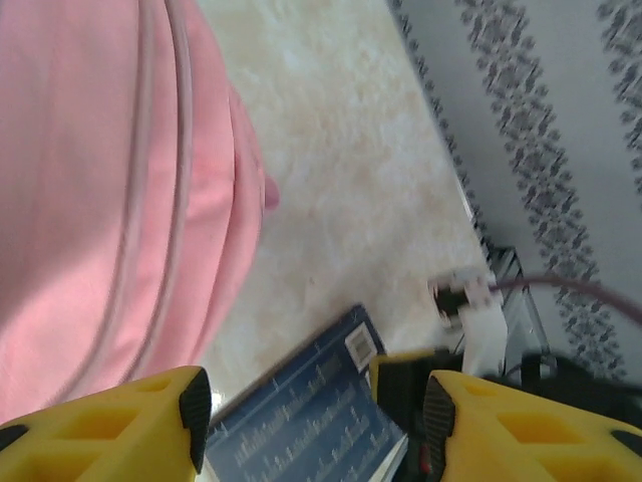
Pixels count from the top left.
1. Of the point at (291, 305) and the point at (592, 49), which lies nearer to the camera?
Looks like the point at (291, 305).
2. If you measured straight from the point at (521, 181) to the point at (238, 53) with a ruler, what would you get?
I get 44.2 cm.
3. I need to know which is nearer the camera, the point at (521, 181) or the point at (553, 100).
Pretty sure it's the point at (553, 100).
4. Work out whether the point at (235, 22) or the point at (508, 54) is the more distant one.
Looks like the point at (508, 54).
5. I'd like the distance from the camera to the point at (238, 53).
The camera is 31.6 cm from the point at (238, 53).
